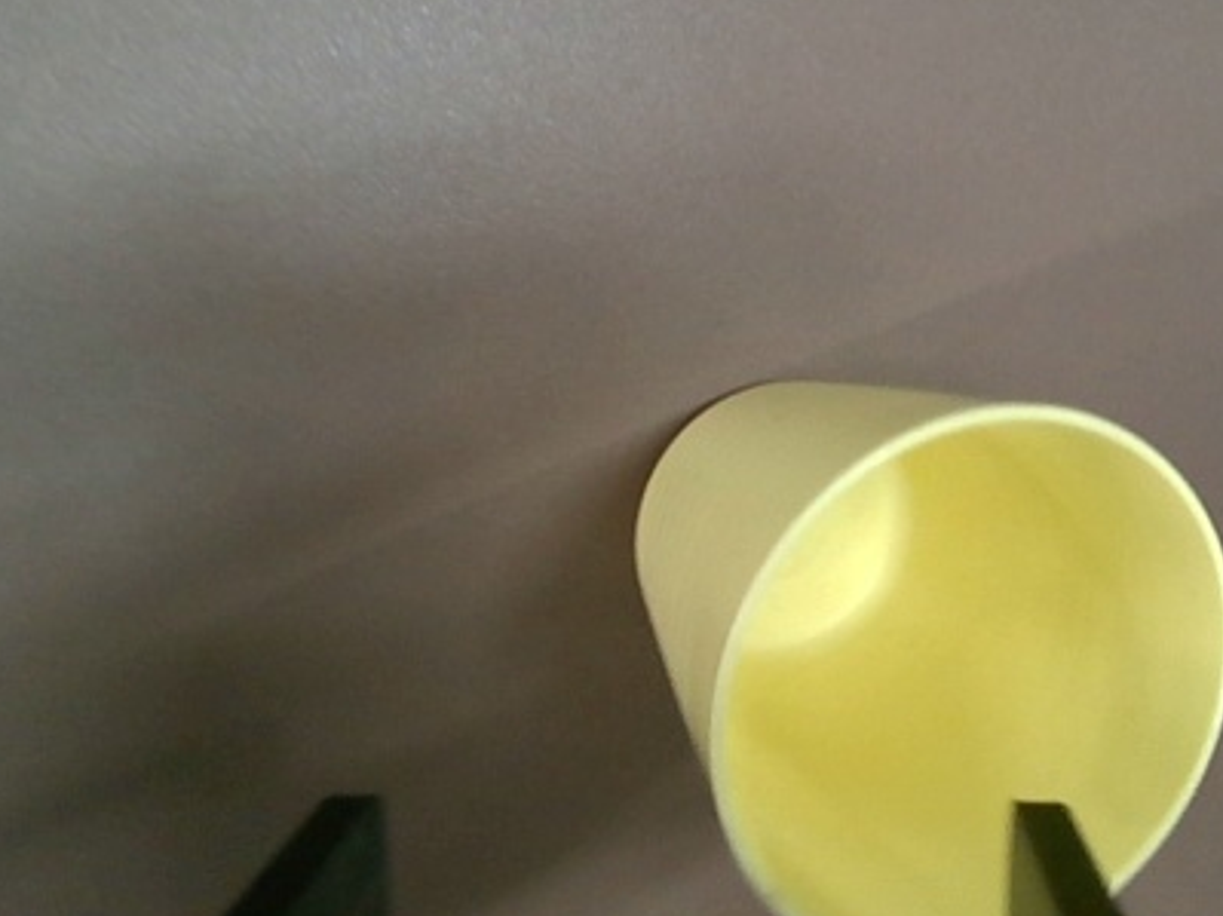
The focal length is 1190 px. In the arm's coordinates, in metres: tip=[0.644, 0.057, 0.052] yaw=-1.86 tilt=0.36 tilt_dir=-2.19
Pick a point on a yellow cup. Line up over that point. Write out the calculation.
Yellow cup: at (939, 608)
Going straight down, the gripper lands at: (616, 672)
Gap right in the image ≈ 0.057 m
Gap up in the image ≈ 0.010 m
Image right, in the arm's axes = (cos(yaw), sin(yaw)) = (cos(-1.86), sin(-1.86)) = (-0.285, -0.958)
Image up, in the arm's axes = (-sin(yaw), cos(yaw)) = (0.958, -0.285)
Move = gap right * image right + gap up * image up = 0.057 * (-0.285, -0.958) + 0.010 * (0.958, -0.285) = (-0.007, -0.057) m
Target = tip + move = (0.644, 0.057) + (-0.007, -0.057) = (0.637, 0.000) m
Distance to move = sqrt((-0.007)^2 + (-0.057)^2) = 0.057 m
Already lined up (within 0.02 m)? 0.057 >= 0.02, so no
